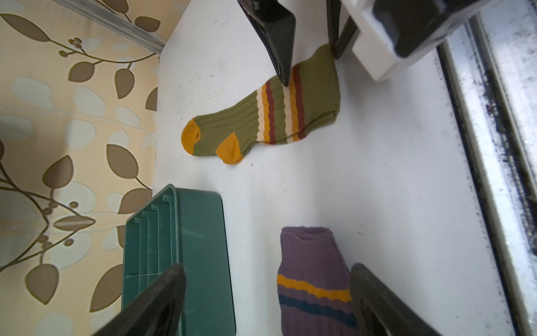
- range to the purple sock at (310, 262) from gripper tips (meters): 0.107
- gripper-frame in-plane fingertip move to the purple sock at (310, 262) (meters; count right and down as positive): [0.043, 0.074]
